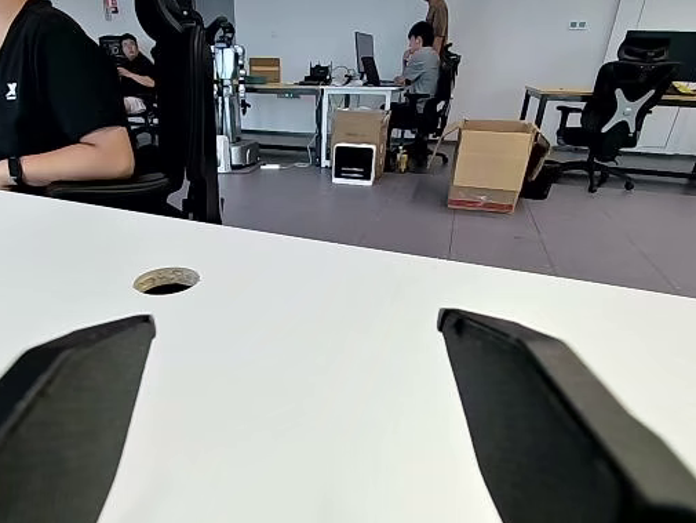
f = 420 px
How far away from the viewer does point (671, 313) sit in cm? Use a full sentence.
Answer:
Point (671, 313) has a depth from the camera of 32.3 cm.
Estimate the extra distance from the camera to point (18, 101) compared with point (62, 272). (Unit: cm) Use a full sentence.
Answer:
Point (18, 101) is more remote from the camera than point (62, 272) by 43.7 cm.
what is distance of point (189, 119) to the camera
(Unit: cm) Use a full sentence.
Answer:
Point (189, 119) has a depth from the camera of 91.3 cm.
